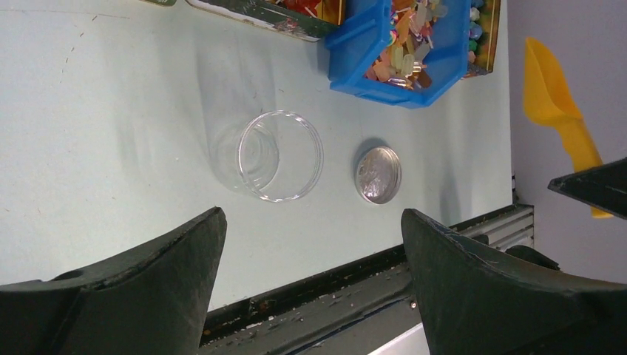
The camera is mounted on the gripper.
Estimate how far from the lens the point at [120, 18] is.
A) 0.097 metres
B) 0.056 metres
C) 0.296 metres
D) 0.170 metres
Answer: C
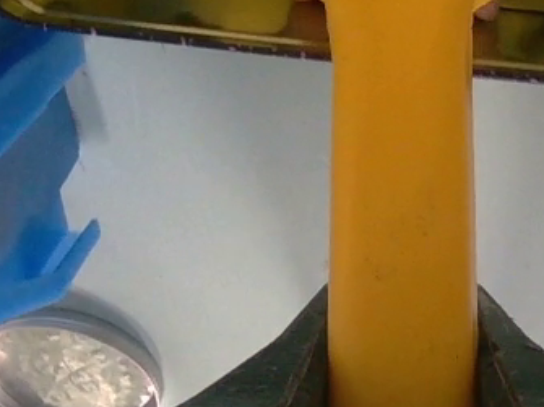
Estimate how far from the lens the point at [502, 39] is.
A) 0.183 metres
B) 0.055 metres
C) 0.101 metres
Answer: A
